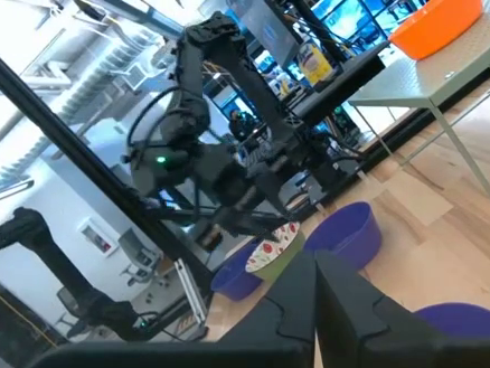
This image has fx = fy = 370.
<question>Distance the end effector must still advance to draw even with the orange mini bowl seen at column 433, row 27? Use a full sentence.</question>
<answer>The fingertips would draw even with the orange mini bowl after a forward move of 38.4cm.</answer>
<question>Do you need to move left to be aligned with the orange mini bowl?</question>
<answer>No.</answer>
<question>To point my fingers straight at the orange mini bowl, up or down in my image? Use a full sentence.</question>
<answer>For the jaws to point directly at the orange mini bowl, the camera frame direction is up.</answer>
